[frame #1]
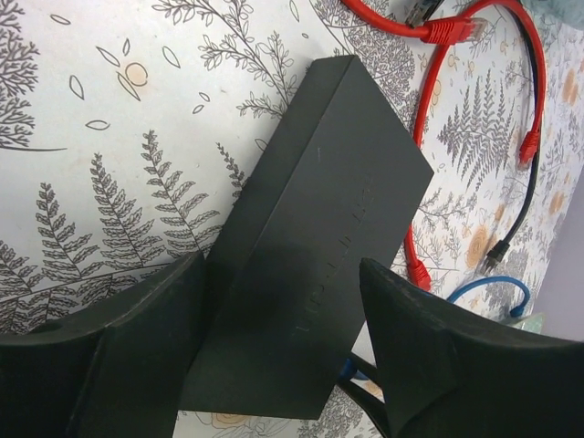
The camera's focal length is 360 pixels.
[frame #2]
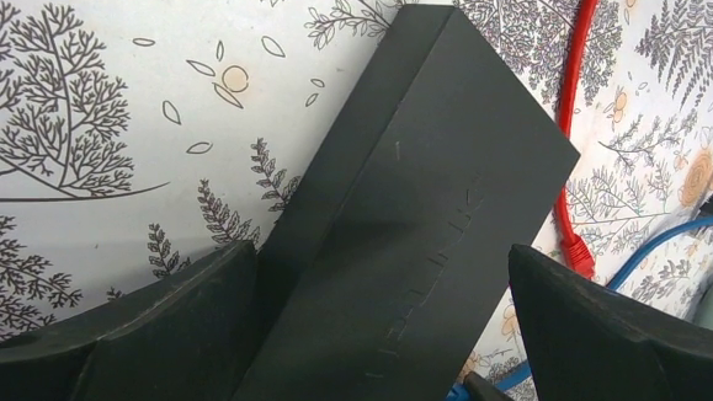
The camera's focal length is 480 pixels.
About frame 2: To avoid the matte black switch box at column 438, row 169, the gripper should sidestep left.
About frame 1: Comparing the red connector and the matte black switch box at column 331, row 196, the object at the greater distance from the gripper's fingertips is the red connector.
